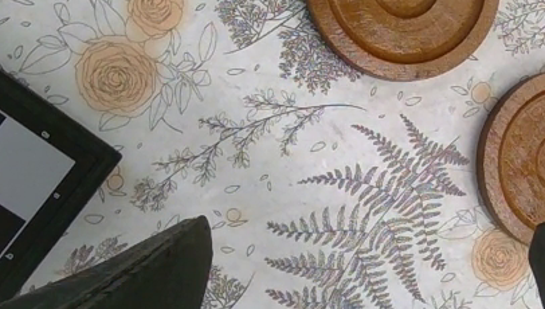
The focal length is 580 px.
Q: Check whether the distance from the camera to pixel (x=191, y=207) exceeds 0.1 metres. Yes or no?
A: Yes
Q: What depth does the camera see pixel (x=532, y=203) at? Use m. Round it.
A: Maybe 0.32 metres.
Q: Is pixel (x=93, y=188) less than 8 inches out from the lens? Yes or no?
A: No
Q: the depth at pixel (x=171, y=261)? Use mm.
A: Depth: 126 millimetres.
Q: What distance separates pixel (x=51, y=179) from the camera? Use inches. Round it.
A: 12 inches, roughly.
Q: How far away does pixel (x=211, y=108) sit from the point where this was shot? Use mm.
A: The camera is 317 millimetres from pixel (x=211, y=108).
